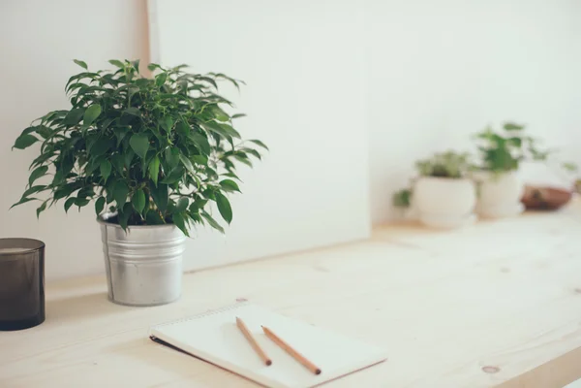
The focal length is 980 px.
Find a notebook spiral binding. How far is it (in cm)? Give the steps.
Location: (206, 313)
Opposite edges: (155, 326), (249, 302)
Span in the image = sqrt((249 - 155)**2 + (326 - 302)**2) = 97 px
Real span ~ 13.9 cm
Depth = focal length * real span / span in the image = 980 * 13.9 / 97 = 140.4 cm
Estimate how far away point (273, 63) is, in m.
1.74
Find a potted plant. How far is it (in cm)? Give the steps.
Location: (139, 167)
Opposite edges: (132, 62), (151, 305)
Span in the image = sqrt((151 - 132)**2 + (305 - 62)**2) = 244 px
Real span ~ 34.9 cm
Depth = focal length * real span / span in the image = 980 * 34.9 / 244 = 140.2 cm
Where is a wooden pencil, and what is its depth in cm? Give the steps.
Location: (291, 351)
Opposite edges: (261, 327), (320, 373)
Span in the image = sqrt((320 - 261)**2 + (373 - 327)**2) = 75 px
Real span ~ 9.2 cm
Depth = focal length * real span / span in the image = 980 * 9.2 / 75 = 120.2 cm
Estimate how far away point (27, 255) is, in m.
1.34
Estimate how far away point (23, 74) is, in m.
1.52
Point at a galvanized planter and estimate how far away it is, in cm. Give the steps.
Location: (142, 263)
Opposite edges: (104, 214), (173, 301)
Span in the image = sqrt((173 - 104)**2 + (301 - 214)**2) = 111 px
Real span ~ 16.4 cm
Depth = focal length * real span / span in the image = 980 * 16.4 / 111 = 144.8 cm
